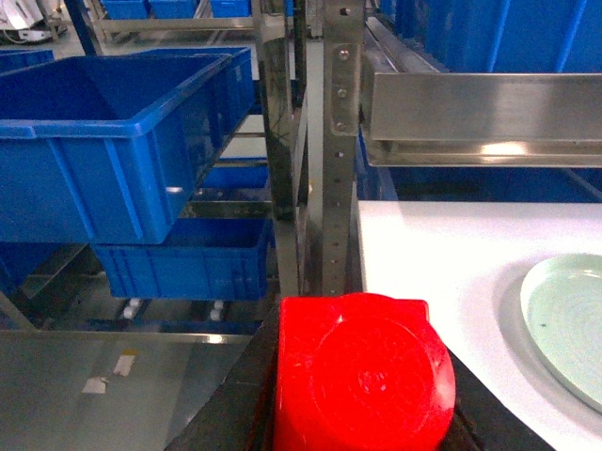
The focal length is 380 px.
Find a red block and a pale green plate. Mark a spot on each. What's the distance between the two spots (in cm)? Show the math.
Red block: pixel (362, 376), depth ≈ 6.5 cm
Pale green plate: pixel (569, 318), depth ≈ 35.6 cm
Gap across the image ≈ 24.6 cm
Depth gap = 35.6 - 6.5 = 29.1 cm
Total distance = √(gap across the image² + depth gap²) = √(24.6² + 29.1²) = 38.1 cm
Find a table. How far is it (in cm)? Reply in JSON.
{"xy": [442, 254], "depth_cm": 43.0}
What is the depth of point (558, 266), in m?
0.40
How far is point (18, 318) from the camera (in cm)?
86.6
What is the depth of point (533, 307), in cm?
36.6
